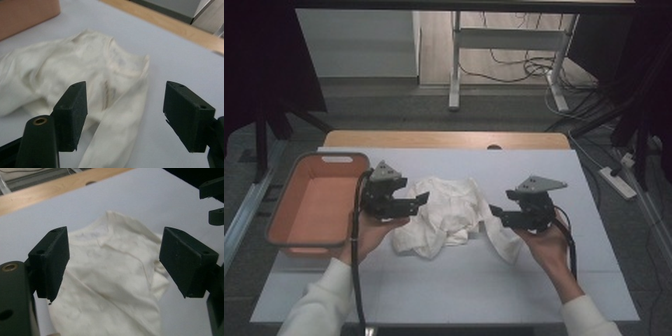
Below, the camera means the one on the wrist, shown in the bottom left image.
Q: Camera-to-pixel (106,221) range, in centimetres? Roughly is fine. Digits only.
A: 34
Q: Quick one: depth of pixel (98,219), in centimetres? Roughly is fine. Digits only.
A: 34
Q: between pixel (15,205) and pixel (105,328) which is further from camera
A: pixel (15,205)
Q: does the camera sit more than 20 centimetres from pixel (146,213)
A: Yes.
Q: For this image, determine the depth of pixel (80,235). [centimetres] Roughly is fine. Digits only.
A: 31
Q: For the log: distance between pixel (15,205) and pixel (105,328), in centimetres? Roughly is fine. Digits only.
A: 35
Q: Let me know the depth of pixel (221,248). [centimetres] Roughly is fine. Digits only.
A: 34
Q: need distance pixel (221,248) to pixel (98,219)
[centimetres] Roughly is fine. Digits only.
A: 28
